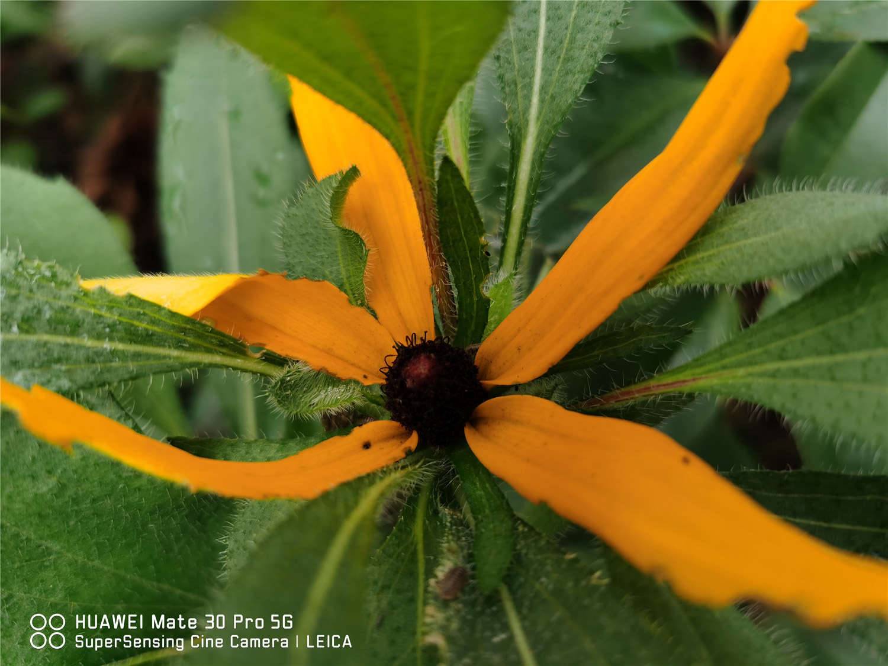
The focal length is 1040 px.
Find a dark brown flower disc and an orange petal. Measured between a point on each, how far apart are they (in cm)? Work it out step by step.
Dark brown flower disc: at (433, 390), depth ~ 11.7 cm
Orange petal: at (275, 316), depth ~ 12.4 cm
Gap in the image plane ~ 2.1 cm
Depth gap = 12.4 - 11.7 = 0.7 cm
Total distance = sqrt(gap in the image plane**2 + depth gap**2) = sqrt(2.1**2 + 0.7**2) = 2.2 cm
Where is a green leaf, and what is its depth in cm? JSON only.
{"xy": [223, 177], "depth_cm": 18.1}
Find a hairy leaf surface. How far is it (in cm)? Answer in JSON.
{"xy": [463, 252], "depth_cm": 12.1}
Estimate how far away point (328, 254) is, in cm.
12.1
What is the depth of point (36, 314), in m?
0.12
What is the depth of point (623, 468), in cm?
10.1
